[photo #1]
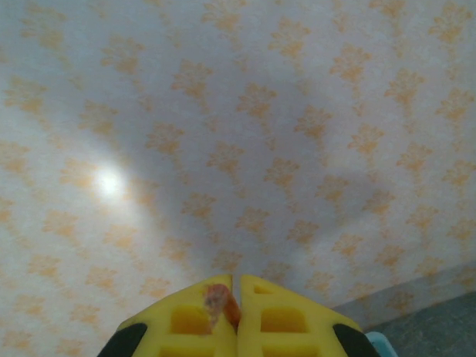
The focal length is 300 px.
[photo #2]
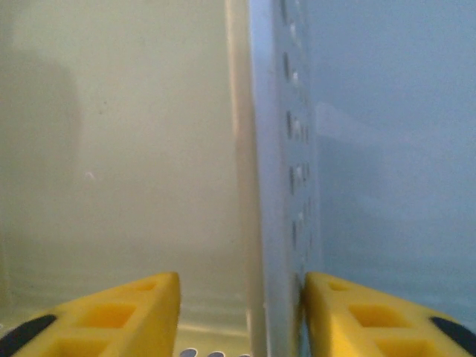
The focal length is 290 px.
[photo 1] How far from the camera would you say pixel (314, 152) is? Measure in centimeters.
47.4cm
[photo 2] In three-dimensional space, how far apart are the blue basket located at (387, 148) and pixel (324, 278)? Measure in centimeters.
8.0cm
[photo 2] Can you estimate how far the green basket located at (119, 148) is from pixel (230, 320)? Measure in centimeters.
11.7cm
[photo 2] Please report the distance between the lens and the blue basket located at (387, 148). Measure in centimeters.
13.4cm
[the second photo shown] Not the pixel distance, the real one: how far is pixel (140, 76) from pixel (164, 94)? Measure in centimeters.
1.8cm
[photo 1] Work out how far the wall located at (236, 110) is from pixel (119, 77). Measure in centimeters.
16.6cm
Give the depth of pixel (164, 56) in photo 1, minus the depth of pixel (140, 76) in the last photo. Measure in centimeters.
23.8cm
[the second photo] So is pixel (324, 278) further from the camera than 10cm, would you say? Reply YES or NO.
NO
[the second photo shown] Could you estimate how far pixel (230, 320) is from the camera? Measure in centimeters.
16.0cm
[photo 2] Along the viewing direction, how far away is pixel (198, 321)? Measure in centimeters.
16.6cm
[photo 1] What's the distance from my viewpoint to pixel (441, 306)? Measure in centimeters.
61.3cm
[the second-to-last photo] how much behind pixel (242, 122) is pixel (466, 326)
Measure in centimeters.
12.3cm
